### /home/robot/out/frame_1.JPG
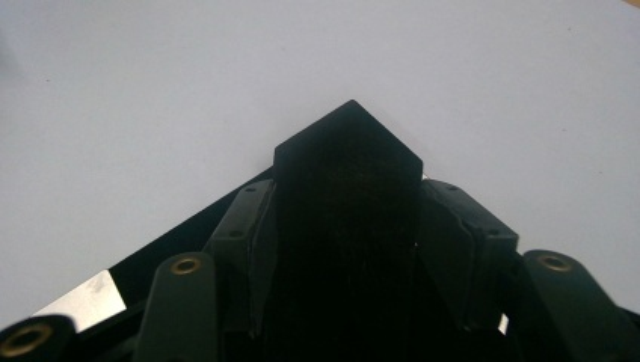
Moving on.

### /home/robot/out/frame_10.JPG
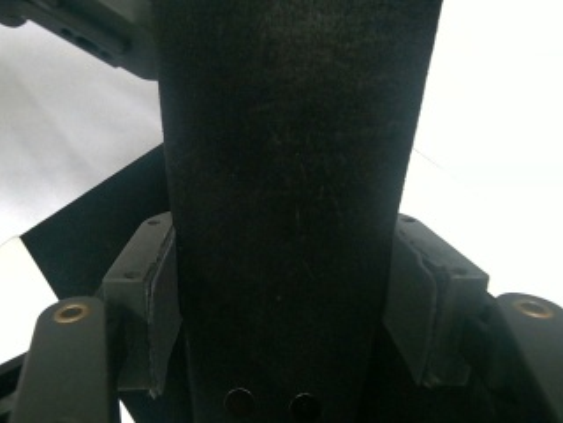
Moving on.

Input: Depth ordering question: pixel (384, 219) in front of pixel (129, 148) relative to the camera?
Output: Yes
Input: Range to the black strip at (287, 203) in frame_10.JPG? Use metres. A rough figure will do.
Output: About 0.07 m
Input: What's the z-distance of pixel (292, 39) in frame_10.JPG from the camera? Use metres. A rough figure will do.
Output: About 0.06 m
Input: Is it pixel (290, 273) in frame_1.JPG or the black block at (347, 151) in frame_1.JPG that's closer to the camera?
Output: Pixel (290, 273) in frame_1.JPG
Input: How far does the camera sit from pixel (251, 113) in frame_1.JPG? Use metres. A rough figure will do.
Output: About 0.17 m
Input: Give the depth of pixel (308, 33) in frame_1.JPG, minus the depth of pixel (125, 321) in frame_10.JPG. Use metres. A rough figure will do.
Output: 0.14 m
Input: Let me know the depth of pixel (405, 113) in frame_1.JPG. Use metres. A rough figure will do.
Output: About 0.18 m
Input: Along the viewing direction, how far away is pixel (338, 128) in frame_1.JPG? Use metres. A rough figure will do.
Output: About 0.15 m
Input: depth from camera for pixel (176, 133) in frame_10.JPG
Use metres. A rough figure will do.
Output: About 0.07 m
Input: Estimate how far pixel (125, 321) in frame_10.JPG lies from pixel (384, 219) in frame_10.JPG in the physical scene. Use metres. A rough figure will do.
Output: About 0.05 m
